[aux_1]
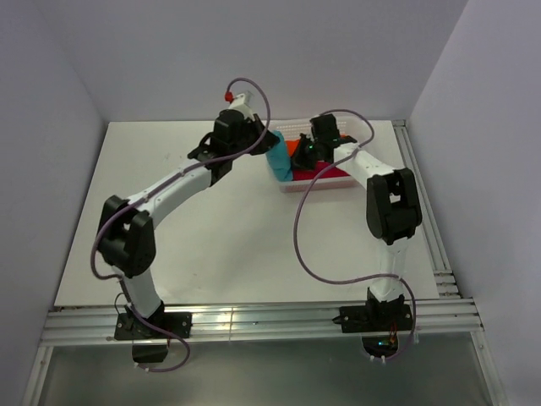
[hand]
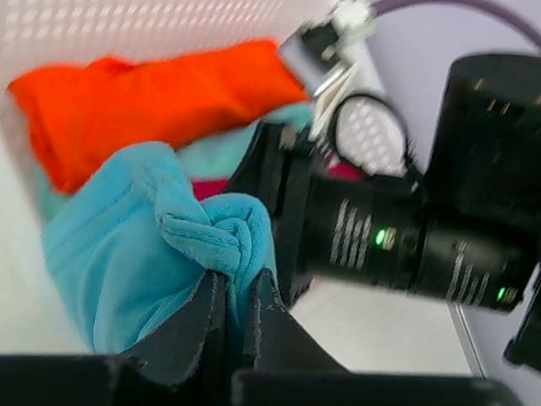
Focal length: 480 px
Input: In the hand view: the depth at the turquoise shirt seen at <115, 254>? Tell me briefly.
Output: Approximately 15.7 centimetres.
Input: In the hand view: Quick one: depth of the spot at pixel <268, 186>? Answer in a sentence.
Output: The camera is 24.2 centimetres from the spot at pixel <268, 186>.
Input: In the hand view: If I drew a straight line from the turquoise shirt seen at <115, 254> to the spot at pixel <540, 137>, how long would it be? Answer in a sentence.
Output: It comes to 15.9 centimetres.
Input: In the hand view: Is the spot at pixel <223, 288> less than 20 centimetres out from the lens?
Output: Yes.
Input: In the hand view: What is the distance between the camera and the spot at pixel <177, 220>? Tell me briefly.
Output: 13.8 centimetres from the camera.
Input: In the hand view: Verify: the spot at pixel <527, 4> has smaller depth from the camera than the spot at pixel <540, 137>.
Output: No.
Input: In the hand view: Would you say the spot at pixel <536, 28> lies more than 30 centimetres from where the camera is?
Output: Yes.
